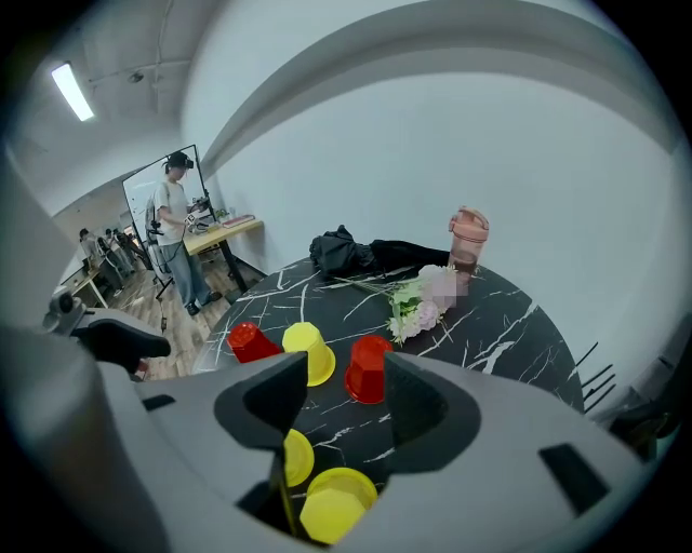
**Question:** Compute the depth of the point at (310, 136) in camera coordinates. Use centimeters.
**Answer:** Somewhere near 61.7 centimeters.

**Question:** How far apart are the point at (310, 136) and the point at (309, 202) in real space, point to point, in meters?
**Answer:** They're about 0.329 meters apart.

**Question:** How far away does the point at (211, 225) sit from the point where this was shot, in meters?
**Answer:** Roughly 1.205 meters from the viewpoint.

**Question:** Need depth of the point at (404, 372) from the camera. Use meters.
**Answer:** 0.074 meters, roughly.

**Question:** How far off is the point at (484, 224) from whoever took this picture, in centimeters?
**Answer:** That's 30.2 centimeters.

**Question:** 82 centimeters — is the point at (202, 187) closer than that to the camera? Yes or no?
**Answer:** no

